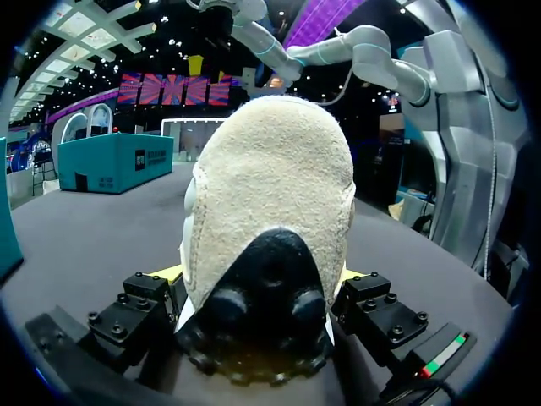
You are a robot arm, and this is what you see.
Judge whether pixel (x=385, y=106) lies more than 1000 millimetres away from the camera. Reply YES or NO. YES
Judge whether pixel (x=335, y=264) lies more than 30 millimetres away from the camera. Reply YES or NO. YES
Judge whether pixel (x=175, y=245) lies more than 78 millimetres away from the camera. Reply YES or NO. YES
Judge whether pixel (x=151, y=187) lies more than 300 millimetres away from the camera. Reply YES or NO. YES
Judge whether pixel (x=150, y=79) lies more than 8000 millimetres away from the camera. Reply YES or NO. NO
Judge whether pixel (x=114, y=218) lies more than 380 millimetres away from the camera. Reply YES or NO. NO
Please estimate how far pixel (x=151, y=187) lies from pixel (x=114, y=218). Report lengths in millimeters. 216 millimetres
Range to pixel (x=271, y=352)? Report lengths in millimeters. 47 millimetres
